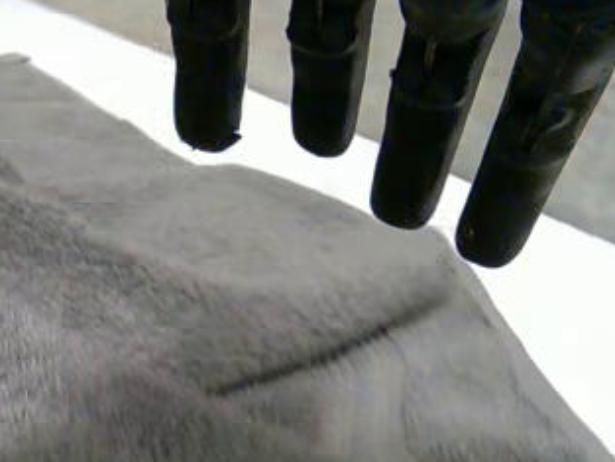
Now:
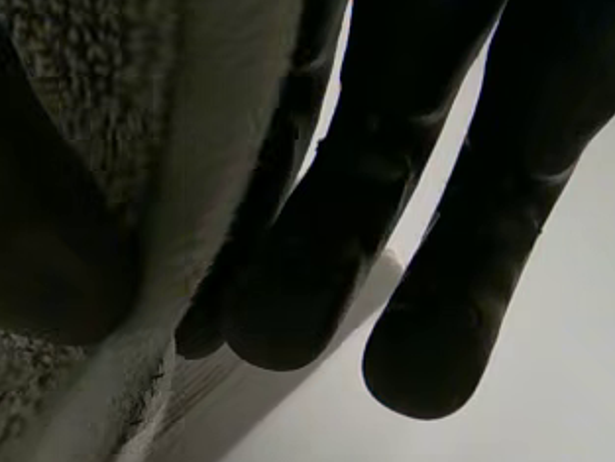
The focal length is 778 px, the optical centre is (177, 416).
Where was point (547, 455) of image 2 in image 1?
out of view
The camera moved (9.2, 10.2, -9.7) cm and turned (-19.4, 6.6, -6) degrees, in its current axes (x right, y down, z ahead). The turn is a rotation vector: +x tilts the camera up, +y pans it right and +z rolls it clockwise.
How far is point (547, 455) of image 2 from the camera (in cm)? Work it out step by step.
In image 1: out of view, so can't triangulate
Depth by eye ≈ 31.4 cm
